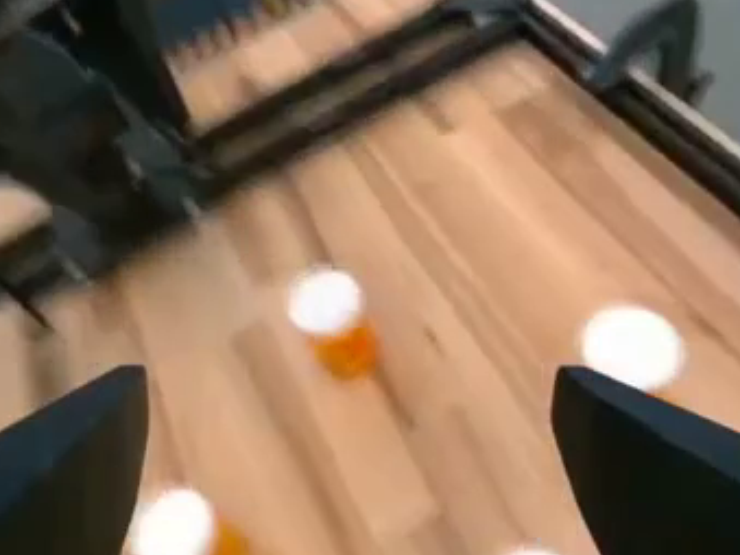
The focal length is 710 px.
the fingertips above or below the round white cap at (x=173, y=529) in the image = Above
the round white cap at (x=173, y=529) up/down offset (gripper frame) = 8 inches down
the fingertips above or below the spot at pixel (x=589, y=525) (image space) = Above
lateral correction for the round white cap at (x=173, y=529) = Left
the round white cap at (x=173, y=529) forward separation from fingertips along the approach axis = 8 inches
